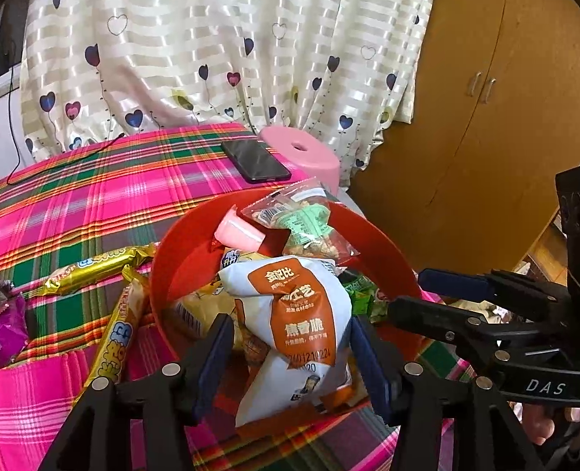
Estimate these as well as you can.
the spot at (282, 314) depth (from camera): 97 millimetres
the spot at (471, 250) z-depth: 733 millimetres
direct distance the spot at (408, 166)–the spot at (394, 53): 435 millimetres
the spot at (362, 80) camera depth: 719 millimetres
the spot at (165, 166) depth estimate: 374 millimetres
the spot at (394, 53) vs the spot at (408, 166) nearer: the spot at (394, 53)
